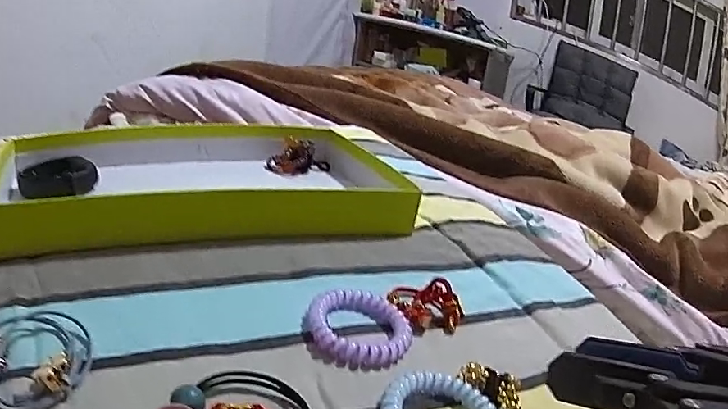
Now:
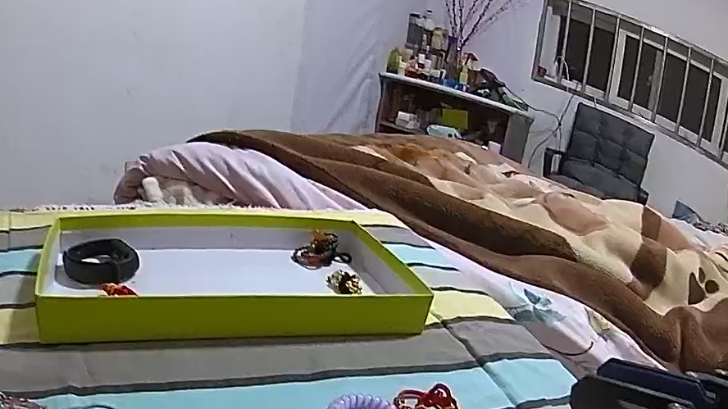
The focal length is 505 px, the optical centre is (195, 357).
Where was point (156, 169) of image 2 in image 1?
[123, 104]
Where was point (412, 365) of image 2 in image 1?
[404, 265]
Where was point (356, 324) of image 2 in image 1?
[338, 224]
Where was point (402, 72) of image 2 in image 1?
[376, 12]
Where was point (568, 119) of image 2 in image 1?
[549, 56]
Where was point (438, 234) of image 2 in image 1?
[421, 154]
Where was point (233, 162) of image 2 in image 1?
[203, 91]
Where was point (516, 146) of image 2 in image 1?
[496, 83]
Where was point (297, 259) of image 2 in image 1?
[270, 168]
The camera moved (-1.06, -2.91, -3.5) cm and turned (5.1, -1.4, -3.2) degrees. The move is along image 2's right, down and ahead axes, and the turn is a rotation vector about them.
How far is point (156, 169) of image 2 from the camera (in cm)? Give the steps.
Match in image 1: (123, 104)
Lens distortion: too large to triangulate
Estimated depth ≈ 80.4 cm
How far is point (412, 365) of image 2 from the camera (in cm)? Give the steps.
Match in image 1: (404, 265)
Lens distortion: too large to triangulate
Estimated depth ≈ 32.2 cm
